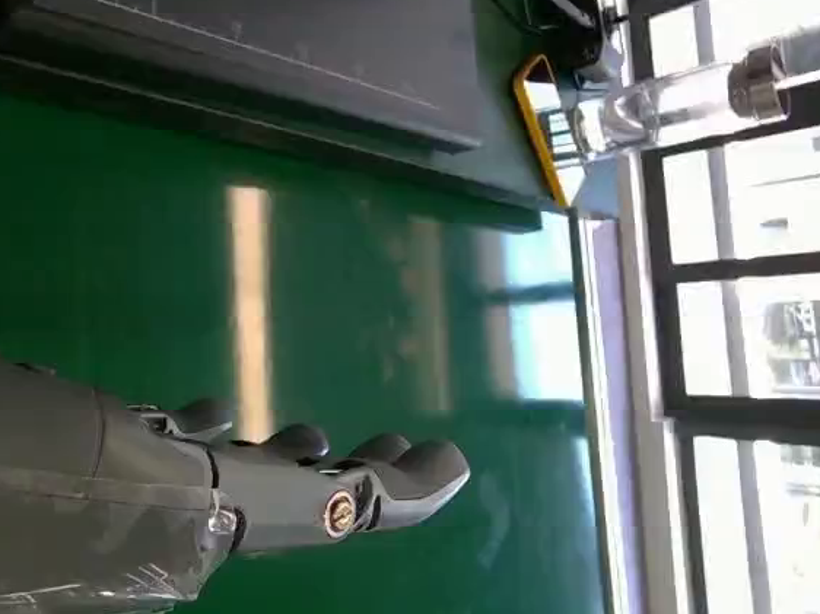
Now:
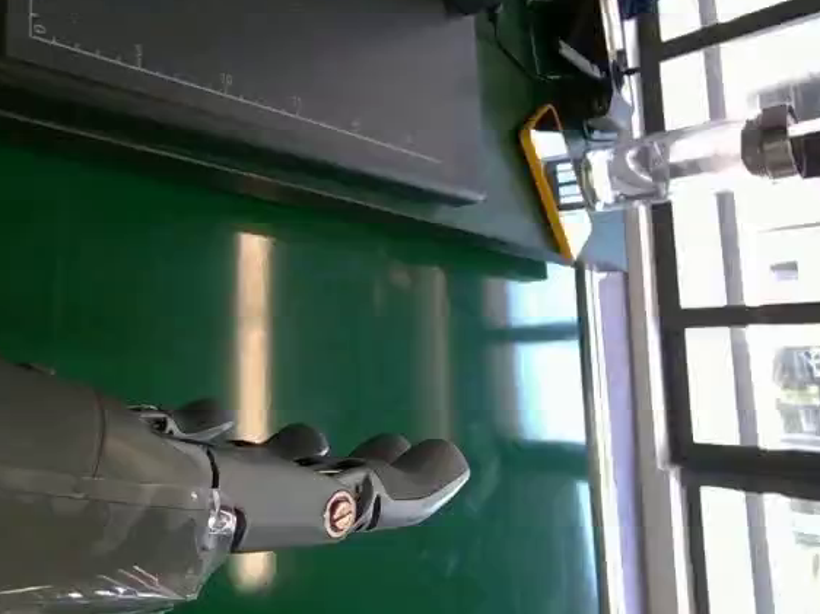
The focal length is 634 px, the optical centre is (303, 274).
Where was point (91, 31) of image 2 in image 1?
out of view
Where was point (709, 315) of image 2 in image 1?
[701, 269]
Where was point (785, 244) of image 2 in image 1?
[775, 198]
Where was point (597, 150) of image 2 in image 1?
[588, 100]
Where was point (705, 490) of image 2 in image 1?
[698, 441]
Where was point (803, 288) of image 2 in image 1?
[793, 240]
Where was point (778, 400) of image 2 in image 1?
[769, 354]
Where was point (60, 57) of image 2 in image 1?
[82, 6]
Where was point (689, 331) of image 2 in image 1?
[681, 287]
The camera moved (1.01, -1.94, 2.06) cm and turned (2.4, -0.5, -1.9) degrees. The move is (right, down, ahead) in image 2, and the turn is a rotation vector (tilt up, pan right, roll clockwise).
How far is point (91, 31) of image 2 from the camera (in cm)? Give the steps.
Same point in image 1: out of view, so can't triangulate
Depth ≈ 27.6 cm
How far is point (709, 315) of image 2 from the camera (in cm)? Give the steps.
Same point in image 1: (701, 269)
Lens distortion: small
With the camera's turn undone = (701, 269) rotated by (-2.4, 0.5, 1.9) degrees = (709, 309)
Disparity in y = 309 − 315 = -6 px, too small to triangulate
Depth ≈ 291.5 cm
